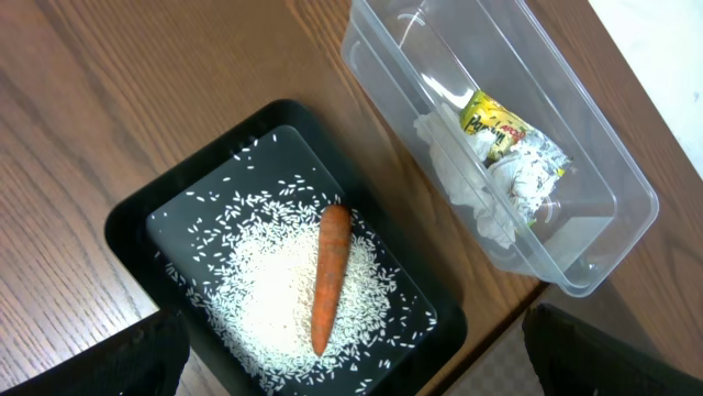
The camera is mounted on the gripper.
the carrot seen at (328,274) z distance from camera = 31.0 centimeters
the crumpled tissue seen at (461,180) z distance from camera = 31.6 centimeters
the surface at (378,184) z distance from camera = 35.6 centimeters
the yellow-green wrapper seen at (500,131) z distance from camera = 35.0 centimeters
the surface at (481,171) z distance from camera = 27.5 centimeters
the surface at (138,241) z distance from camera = 29.5 centimeters
